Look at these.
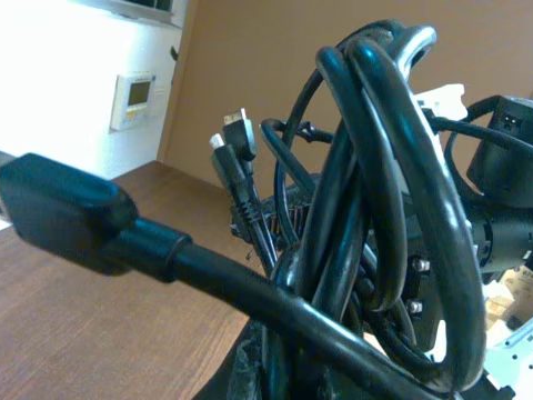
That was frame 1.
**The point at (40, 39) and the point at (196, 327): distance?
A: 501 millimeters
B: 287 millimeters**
A: 501 millimeters

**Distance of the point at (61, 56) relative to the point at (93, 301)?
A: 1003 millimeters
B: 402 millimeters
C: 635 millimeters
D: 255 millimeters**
B: 402 millimeters

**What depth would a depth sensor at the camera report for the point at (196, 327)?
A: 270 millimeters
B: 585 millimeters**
B: 585 millimeters

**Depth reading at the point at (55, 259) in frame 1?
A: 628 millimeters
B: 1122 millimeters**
A: 628 millimeters

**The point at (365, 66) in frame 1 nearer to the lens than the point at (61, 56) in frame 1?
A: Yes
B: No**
A: Yes

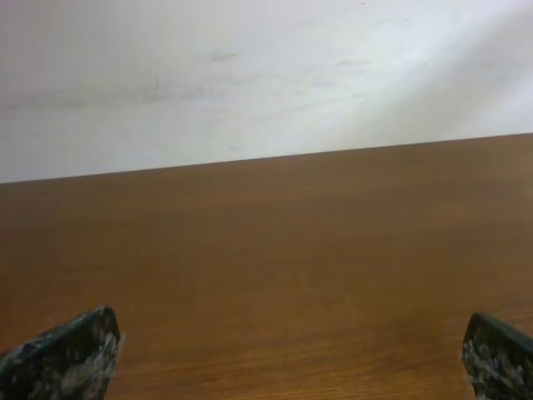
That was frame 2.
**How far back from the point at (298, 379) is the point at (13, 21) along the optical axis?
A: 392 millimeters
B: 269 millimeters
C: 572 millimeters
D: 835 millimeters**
B: 269 millimeters

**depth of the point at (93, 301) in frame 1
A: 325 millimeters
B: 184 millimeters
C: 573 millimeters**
C: 573 millimeters

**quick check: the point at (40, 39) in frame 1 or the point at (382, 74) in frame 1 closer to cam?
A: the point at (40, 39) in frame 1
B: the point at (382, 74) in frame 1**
B: the point at (382, 74) in frame 1

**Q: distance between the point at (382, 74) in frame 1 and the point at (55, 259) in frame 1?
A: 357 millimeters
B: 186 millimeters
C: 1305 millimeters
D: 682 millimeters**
D: 682 millimeters

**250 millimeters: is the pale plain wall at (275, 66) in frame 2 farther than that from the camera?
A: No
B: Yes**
B: Yes

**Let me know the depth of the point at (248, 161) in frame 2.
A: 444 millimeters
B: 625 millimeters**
B: 625 millimeters

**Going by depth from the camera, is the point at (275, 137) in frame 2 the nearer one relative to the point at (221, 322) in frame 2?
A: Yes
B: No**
B: No

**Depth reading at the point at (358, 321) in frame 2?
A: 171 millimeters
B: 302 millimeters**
B: 302 millimeters

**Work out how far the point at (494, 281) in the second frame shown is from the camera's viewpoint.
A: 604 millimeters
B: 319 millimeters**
B: 319 millimeters

